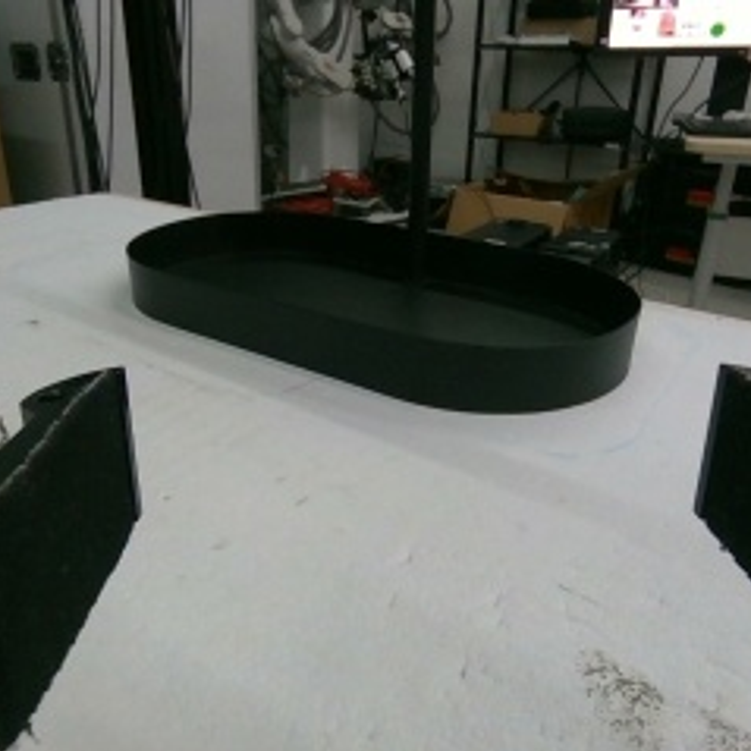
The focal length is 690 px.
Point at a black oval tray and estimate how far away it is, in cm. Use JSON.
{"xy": [501, 306], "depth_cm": 39.3}
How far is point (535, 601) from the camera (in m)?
0.181
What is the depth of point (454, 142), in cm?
329.6
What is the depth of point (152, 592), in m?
0.184
